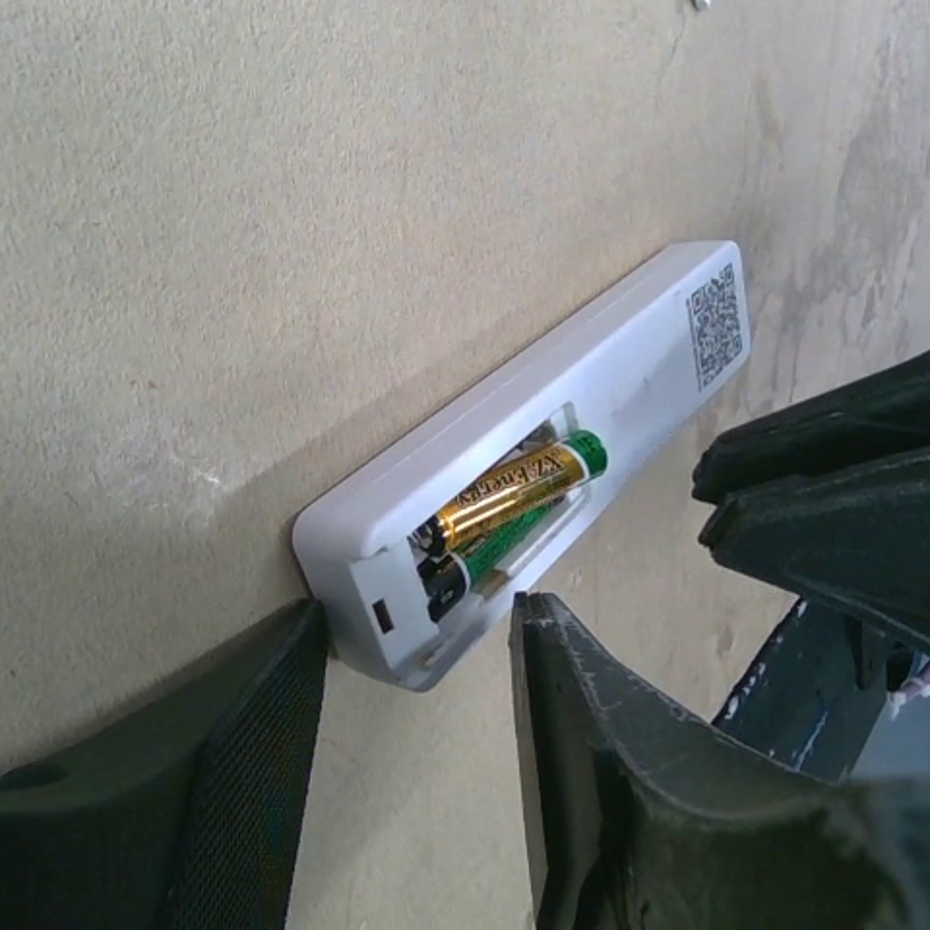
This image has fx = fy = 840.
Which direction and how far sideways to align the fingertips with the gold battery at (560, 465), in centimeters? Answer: Right 2.5 cm
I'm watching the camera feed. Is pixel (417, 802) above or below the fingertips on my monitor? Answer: Below
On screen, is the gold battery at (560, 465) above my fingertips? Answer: Yes
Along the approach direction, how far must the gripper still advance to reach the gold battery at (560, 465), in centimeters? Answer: About 2.8 cm
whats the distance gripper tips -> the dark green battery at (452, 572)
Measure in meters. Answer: About 0.008 m
